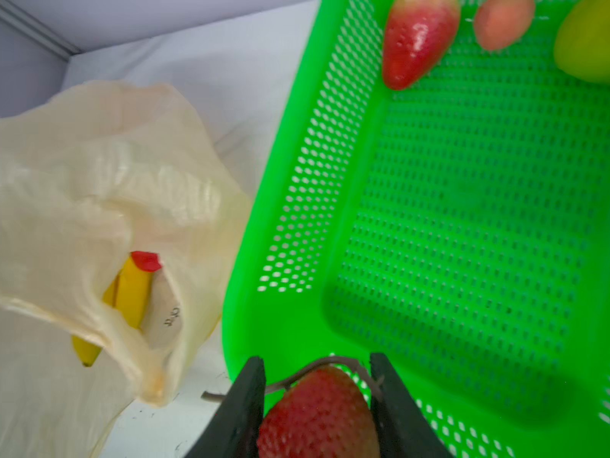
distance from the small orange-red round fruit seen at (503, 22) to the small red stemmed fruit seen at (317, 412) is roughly 284 millimeters
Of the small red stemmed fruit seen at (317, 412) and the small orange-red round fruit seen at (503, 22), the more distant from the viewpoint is the small orange-red round fruit.
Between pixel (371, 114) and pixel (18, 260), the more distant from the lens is pixel (371, 114).
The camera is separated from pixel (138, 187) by 207 millimeters.
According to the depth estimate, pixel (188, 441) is 290 millimeters from the camera.
